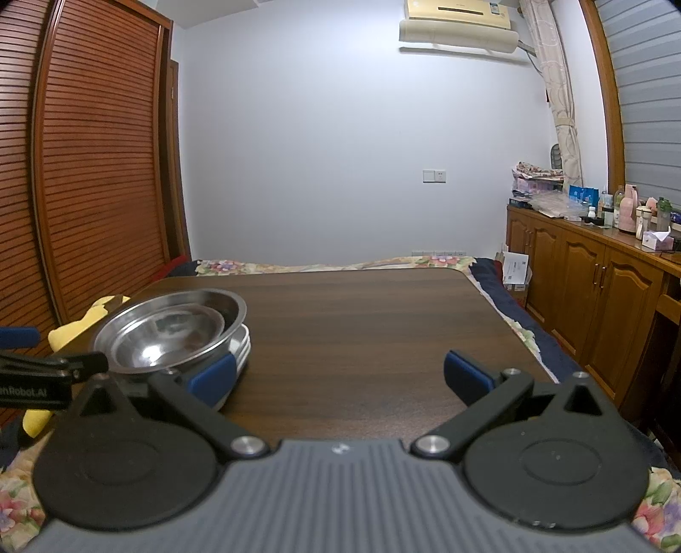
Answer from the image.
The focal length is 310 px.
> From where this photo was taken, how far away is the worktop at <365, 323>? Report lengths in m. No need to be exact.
Somewhere near 0.4 m.
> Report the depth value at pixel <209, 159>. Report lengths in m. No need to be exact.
Roughly 2.2 m.
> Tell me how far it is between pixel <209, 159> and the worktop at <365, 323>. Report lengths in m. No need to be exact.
Straight line: 2.3 m.
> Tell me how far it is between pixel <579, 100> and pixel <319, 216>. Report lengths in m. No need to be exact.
Estimated: 2.0 m.
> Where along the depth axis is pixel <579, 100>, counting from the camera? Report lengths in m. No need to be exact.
Its depth is about 1.4 m.
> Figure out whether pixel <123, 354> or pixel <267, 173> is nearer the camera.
It looks like pixel <123, 354> is nearer.
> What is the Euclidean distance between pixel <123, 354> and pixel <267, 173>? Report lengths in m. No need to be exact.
Straight line: 2.1 m.
